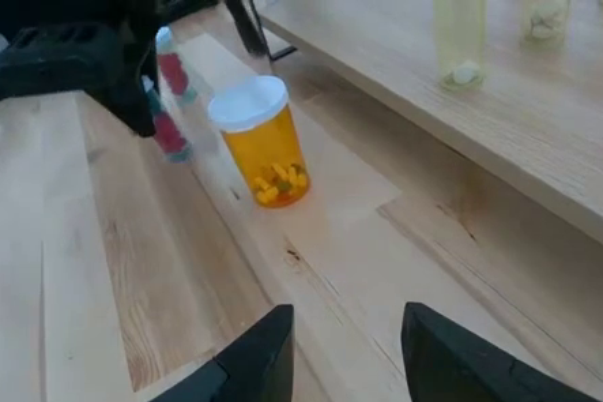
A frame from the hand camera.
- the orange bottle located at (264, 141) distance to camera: 24.5 cm
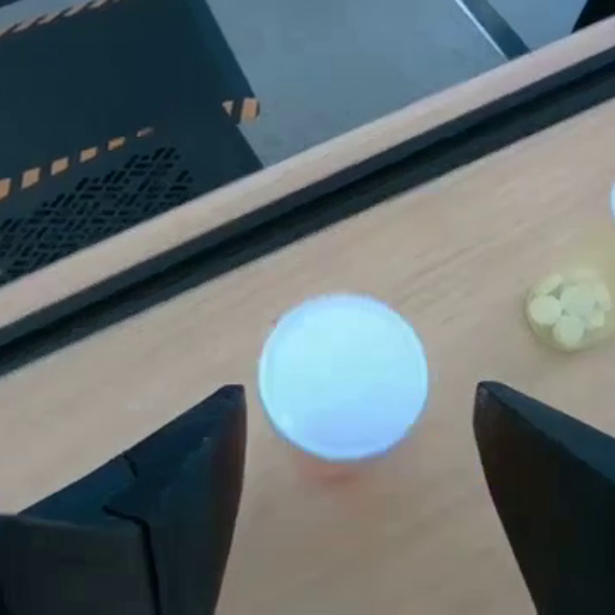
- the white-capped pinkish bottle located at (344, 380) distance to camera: 8.3 cm
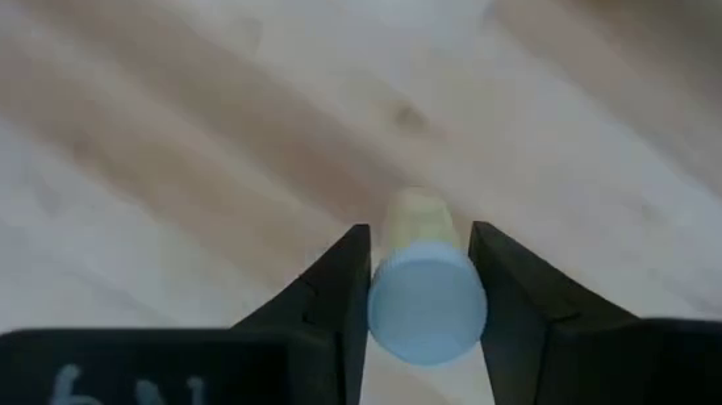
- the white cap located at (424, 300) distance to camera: 8.5 cm
